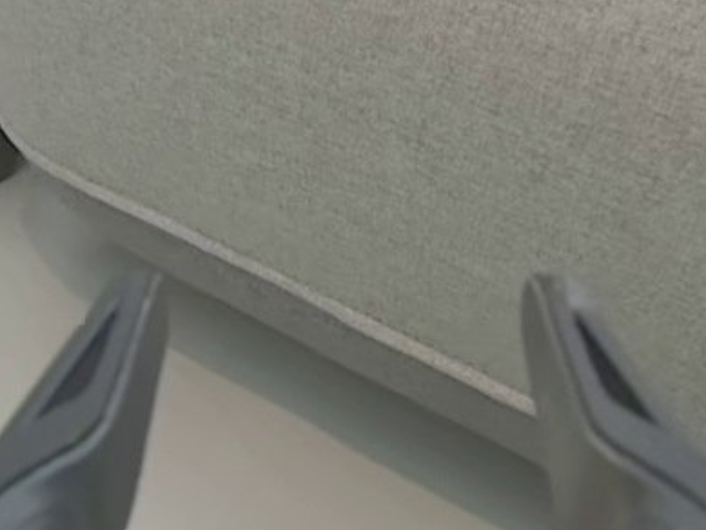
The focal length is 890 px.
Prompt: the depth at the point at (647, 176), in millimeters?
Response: 279 mm

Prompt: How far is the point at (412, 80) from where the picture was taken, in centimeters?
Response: 29.8 cm

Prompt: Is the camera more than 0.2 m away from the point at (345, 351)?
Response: yes

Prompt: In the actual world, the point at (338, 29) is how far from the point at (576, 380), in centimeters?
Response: 23.0 cm

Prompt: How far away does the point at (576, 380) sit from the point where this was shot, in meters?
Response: 0.092 m

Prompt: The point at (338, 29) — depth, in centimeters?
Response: 30.1 cm

